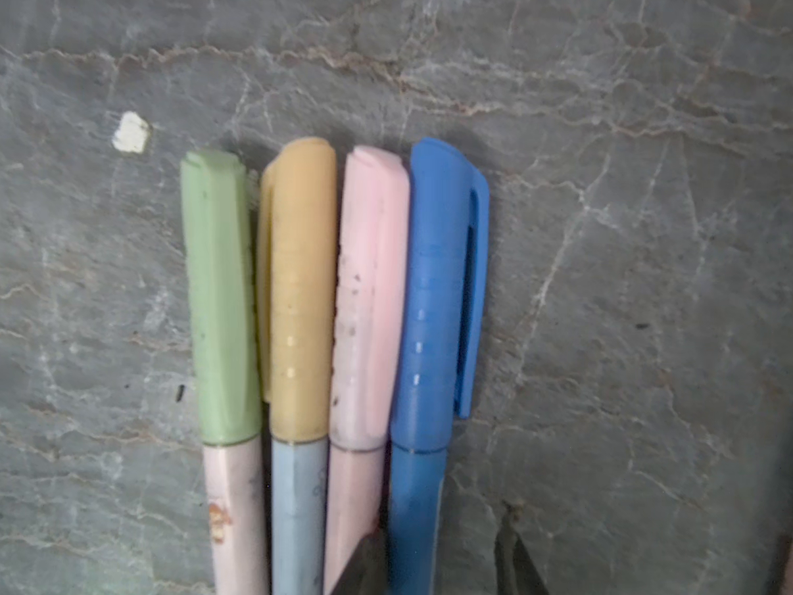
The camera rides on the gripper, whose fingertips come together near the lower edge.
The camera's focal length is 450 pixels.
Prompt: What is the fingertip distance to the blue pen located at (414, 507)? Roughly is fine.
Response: 1 cm.

